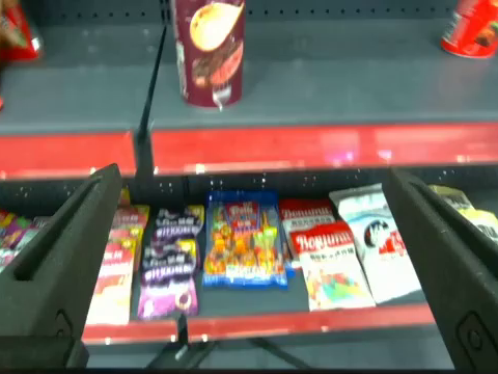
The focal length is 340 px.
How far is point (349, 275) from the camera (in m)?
0.645
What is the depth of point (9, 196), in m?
0.762
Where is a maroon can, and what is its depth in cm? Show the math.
Location: (208, 52)
Edges: (176, 55), (244, 55)
Size in pixels = 244 - 176 = 68 px
True size ≈ 6.2 cm
Depth = focal length × true size / size in pixels = 340 × 6.2 / 68 = 31.0 cm
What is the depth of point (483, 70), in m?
0.409
